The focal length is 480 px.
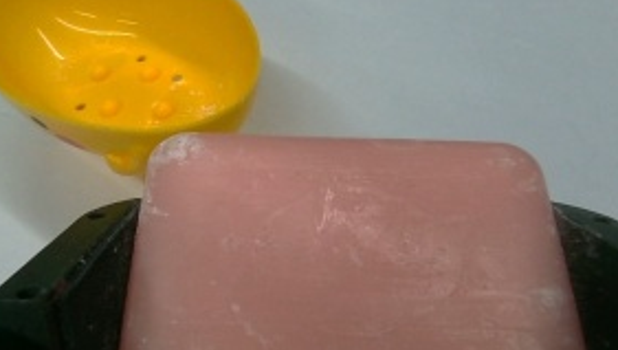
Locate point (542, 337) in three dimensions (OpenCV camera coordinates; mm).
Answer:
(37, 26, 74)

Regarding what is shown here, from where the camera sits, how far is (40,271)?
0.067m

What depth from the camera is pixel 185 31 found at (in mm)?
186

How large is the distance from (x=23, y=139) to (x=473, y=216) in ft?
0.657

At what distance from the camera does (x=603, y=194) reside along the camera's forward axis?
179 millimetres

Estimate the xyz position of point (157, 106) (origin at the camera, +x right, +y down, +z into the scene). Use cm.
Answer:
(-5.6, -2.5, 17.9)

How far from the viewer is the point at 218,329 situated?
72 mm

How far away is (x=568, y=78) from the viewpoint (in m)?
0.212

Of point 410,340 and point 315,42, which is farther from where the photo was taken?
point 315,42

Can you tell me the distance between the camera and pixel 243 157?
0.087 m

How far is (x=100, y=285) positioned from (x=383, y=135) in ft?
0.476

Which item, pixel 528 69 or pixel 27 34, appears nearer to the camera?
pixel 27 34

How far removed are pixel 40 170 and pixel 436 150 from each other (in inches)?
6.86

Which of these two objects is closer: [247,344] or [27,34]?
[247,344]

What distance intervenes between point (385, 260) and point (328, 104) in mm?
139

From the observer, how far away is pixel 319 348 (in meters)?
0.071

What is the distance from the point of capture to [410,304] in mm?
75

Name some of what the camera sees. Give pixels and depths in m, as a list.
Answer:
- dish (111, 49): 0.196 m
